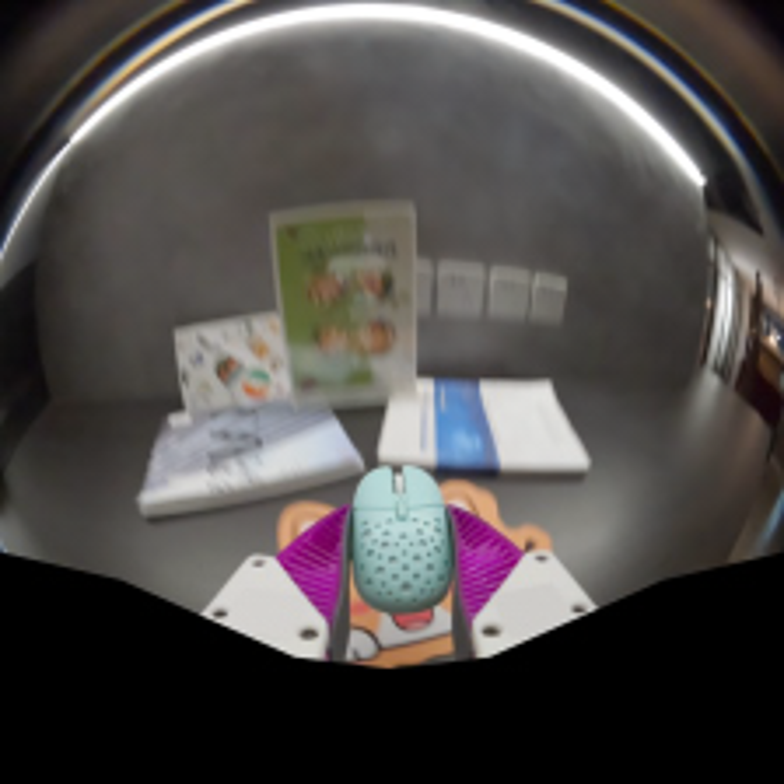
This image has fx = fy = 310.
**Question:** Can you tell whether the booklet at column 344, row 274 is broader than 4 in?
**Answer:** yep

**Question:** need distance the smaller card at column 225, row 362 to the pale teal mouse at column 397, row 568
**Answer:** I get 19.4 in.

